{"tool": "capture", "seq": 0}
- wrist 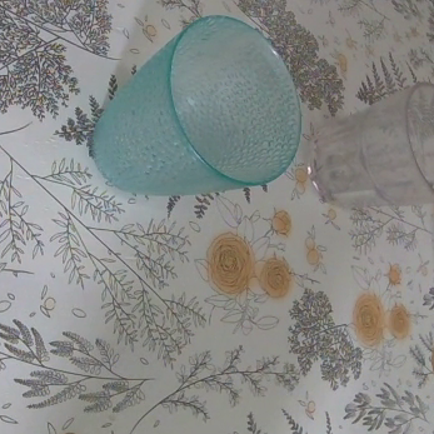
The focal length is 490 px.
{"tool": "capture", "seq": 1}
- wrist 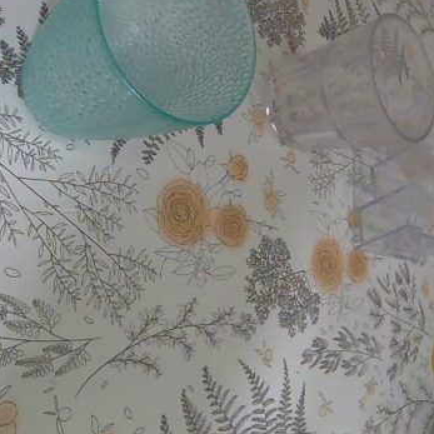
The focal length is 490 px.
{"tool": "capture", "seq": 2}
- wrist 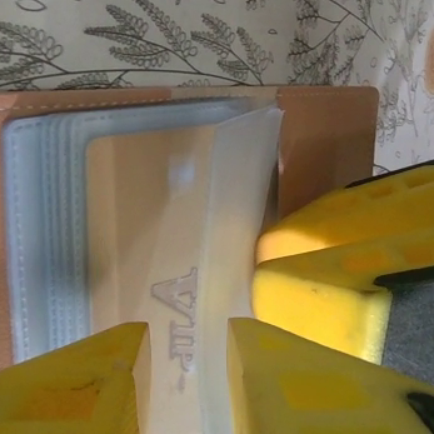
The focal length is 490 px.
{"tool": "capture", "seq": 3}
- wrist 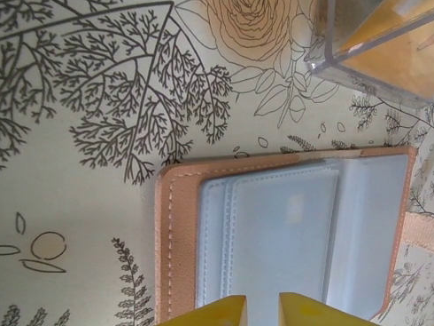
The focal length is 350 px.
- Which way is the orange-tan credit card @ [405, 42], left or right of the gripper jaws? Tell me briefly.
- Confirmed: right.
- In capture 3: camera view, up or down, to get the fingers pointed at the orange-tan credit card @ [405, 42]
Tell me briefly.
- Should be up.
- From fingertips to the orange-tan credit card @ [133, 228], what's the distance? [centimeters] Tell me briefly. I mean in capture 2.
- 2.7 cm.
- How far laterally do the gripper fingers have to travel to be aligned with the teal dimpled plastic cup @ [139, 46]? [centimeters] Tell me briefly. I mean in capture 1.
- I'd say 2.3 cm to the left.
